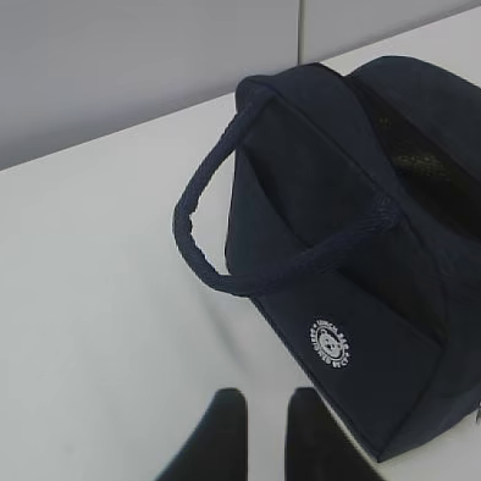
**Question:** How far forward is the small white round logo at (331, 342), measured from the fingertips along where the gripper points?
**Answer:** 9.2in.

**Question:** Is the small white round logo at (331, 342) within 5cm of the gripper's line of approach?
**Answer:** No.

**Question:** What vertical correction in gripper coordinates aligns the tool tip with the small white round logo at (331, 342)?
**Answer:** Down: 4.0in.

